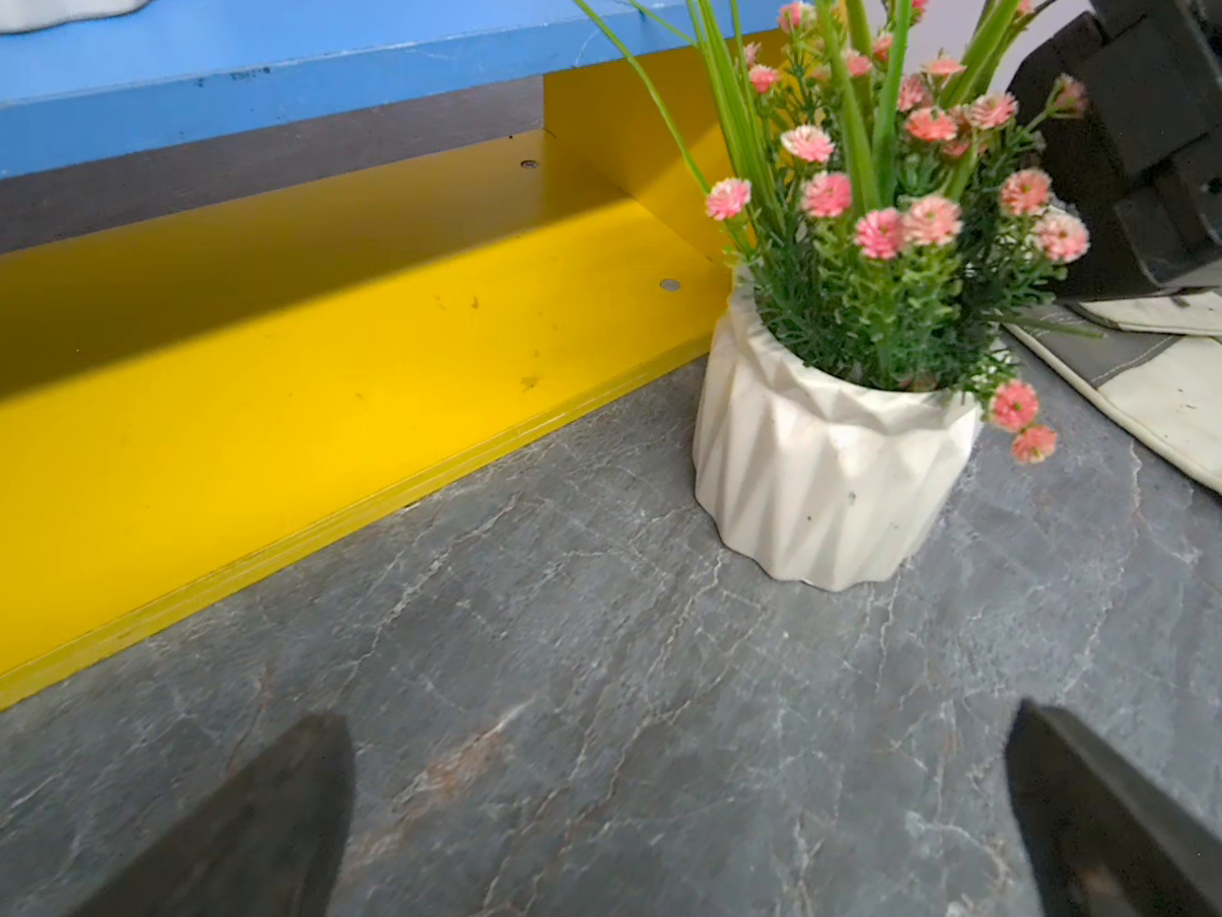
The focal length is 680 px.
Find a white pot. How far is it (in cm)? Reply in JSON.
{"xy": [825, 464], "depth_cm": 19.9}
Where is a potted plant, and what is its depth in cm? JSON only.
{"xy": [886, 210], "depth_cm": 15.0}
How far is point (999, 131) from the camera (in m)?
0.162
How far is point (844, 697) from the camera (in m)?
0.208
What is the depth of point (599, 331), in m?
0.302
